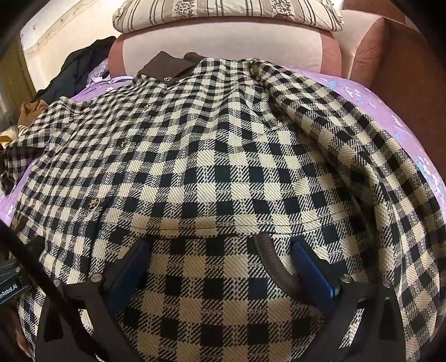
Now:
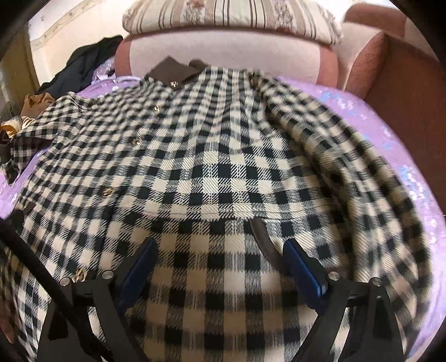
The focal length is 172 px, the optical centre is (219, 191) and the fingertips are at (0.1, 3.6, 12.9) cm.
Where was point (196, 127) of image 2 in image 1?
[190, 123]
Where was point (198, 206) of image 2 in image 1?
[192, 220]
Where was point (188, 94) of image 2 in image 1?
[183, 88]
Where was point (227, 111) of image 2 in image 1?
[225, 102]
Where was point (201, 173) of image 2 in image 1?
[195, 178]
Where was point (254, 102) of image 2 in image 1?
[256, 92]
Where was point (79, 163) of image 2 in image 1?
[68, 172]
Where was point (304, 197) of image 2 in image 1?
[319, 203]
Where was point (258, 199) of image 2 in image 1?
[265, 209]
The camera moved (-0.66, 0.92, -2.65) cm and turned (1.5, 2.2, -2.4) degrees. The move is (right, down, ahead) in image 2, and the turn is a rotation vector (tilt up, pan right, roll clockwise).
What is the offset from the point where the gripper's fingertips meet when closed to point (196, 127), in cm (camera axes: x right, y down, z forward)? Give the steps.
In image 1: (190, 123)
Lens distortion: small
Without the rotation = (190, 123) rotated by (-1.5, -2.2, 2.4) degrees = (186, 126)
Parallax in x = 186 − 196 = -10 px
Pixels from centre = 186 − 219 = -33 px
Depth = (focal length × move right − pixels from centre × move ahead) / parallax = (172 × (-0.66) − (-33) × (-2.65)) / (-10) = (-113.52 − 87.45) / (-10) = -200.97 / (-10) = 20.1 cm
Right of the camera ≈ -2.9 cm
Down from the camera ≈ -8.0 cm
From the fingertips = (right, down, depth) − fingertips = (-2.9, -8.0, 20.1) − (0.1, 3.6, 12.9) = (-3.0, -11.6, 7.2) cm
Is that point where the fingertips would close? no
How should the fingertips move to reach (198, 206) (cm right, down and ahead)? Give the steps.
In image 1: (192, 220)
Lens distortion: small
Without the rotation = (192, 220) rotated by (-1.5, -2.2, 2.4) degrees = (184, 224)
Parallax in y = 224 − 206 = 18 px
Pixels from centre = 224 − 191 = 33 px
Depth = (focal length × move down − pixels from centre × move ahead) / parallax = (172 × 0.92 − 33 × (-2.65)) / 18 = (158.24 − (-87.45)) / 18 = 245.69 / 18 = 13.6 cm
Right of the camera = (x − centre x) × depth / focal length = (198 − 219) × 13.6 / 172 = -1.7 cm
Down from the camera = (y − centre y) × depth / focal length = (206 − 191) × 13.6 / 172 = 1.2 cm
From the fingertips = (right, down, depth) − fingertips = (-1.7, 1.2, 13.6) − (0.1, 3.6, 12.9) = (-1.8, -2.4, 0.7) cm
Is that point where the fingertips would close? no
